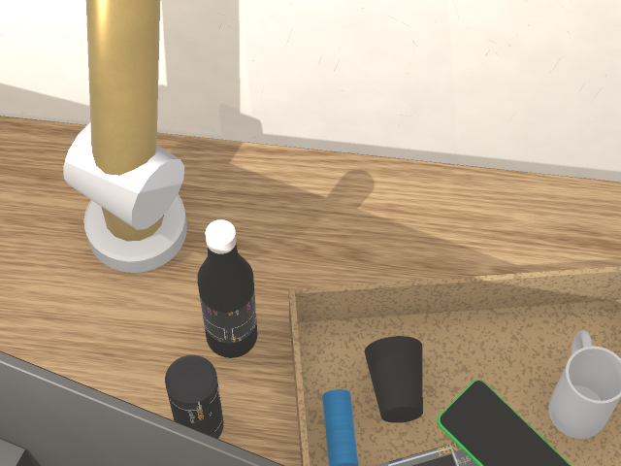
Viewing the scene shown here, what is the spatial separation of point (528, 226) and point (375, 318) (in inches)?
9.14

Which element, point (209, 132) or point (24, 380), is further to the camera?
point (209, 132)

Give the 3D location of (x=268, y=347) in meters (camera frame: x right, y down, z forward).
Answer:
(-0.049, 0.132, 1.362)

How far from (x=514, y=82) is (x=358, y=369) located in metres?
0.397

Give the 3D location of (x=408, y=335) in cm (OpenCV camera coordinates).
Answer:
(11.3, 11.9, 136.8)

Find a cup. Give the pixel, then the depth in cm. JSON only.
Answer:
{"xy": [397, 377], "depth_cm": 127.6}

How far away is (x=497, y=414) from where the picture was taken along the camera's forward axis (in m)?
1.260

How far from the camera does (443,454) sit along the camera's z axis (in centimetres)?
125.4

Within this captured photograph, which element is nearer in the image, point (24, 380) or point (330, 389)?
point (24, 380)

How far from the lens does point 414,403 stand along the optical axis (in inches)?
49.94

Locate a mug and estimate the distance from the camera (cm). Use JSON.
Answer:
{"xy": [591, 382], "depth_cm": 131.7}

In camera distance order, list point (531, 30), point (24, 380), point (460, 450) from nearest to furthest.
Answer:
point (24, 380) → point (460, 450) → point (531, 30)

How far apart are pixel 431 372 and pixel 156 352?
0.317 m

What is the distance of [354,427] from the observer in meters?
1.309

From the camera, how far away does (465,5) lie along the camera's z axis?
1.319 m

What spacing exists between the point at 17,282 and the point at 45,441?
47.5cm

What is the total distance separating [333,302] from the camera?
4.393 ft

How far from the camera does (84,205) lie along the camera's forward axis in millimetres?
1460

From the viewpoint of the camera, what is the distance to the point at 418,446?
1299 millimetres
